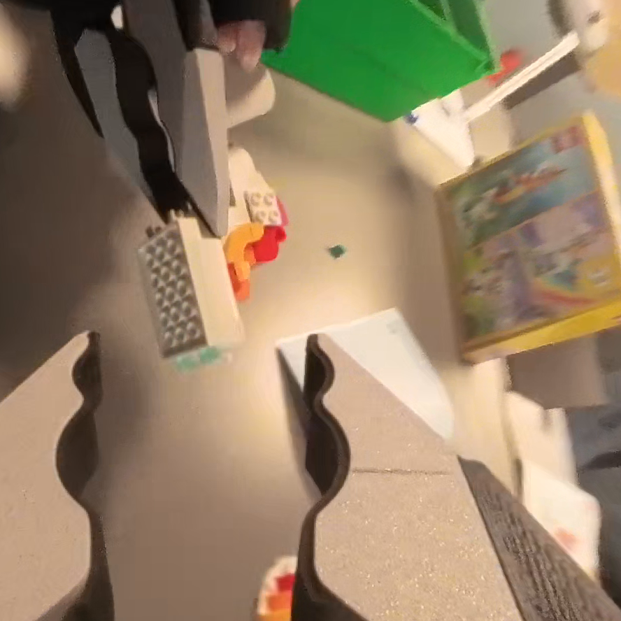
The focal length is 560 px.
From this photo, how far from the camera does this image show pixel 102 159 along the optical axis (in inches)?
11.69

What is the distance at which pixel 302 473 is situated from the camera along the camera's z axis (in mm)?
338

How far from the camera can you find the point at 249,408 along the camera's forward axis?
321mm

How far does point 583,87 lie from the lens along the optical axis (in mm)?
3947

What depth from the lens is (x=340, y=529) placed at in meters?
0.078
